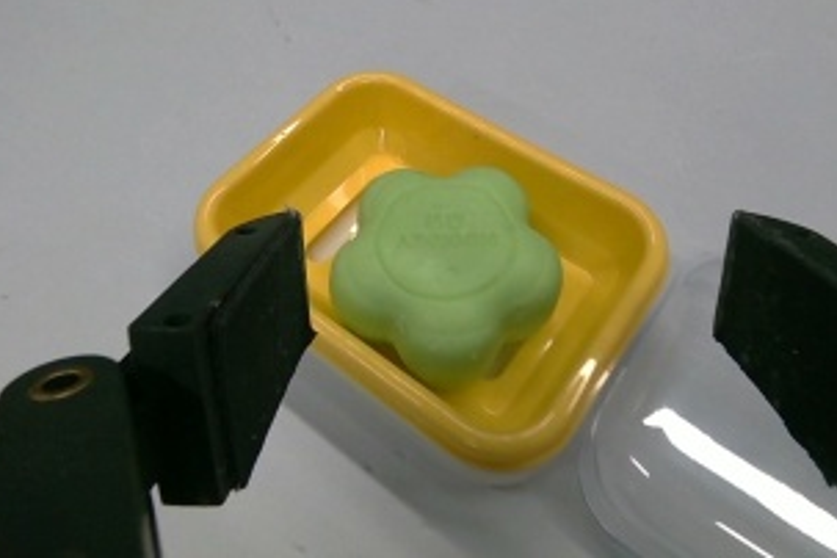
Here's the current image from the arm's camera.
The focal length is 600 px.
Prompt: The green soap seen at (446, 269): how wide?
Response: About 65 mm

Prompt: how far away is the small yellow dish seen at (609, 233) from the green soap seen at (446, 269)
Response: About 58 mm

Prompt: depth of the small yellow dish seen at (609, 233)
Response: About 191 mm

